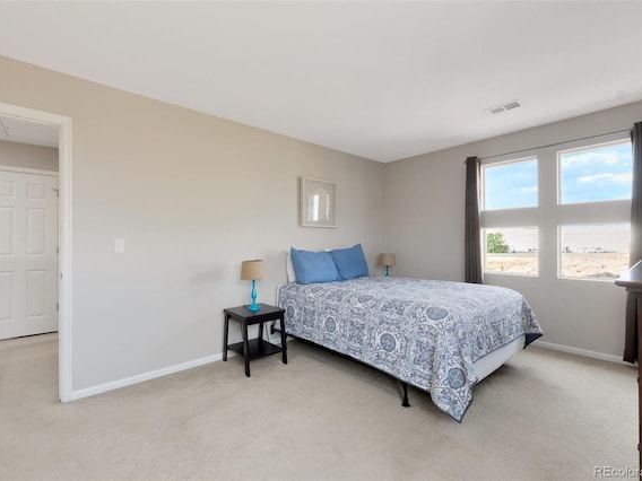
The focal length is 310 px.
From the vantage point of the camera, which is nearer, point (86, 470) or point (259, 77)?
point (86, 470)

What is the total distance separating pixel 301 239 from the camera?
13.1ft

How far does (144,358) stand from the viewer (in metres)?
2.66

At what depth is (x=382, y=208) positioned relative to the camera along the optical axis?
5.27 m

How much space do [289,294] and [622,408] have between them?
283cm

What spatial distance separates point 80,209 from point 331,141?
291 cm

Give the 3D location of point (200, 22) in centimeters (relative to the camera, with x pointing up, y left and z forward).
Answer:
(133, 73, 184)

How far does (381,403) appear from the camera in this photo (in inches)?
93.0

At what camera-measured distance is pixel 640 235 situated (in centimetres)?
305

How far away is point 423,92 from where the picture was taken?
2.79 metres

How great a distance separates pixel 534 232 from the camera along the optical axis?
12.5 feet

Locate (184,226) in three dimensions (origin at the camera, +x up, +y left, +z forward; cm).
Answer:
(14, 133, 293)

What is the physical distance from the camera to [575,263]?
3550 millimetres

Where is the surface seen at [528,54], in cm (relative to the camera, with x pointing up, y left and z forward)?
(132, -146, 227)

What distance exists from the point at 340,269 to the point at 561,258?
248cm

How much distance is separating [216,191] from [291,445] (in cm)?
237

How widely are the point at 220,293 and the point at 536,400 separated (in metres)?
2.86

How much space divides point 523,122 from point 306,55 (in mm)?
2726

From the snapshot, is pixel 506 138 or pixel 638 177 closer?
pixel 638 177

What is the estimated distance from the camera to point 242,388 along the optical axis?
253 cm

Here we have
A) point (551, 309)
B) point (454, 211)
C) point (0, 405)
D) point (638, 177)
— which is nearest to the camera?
point (0, 405)

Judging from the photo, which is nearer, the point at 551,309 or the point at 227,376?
the point at 227,376

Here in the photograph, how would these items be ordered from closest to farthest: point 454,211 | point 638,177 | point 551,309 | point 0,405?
point 0,405 → point 638,177 → point 551,309 → point 454,211
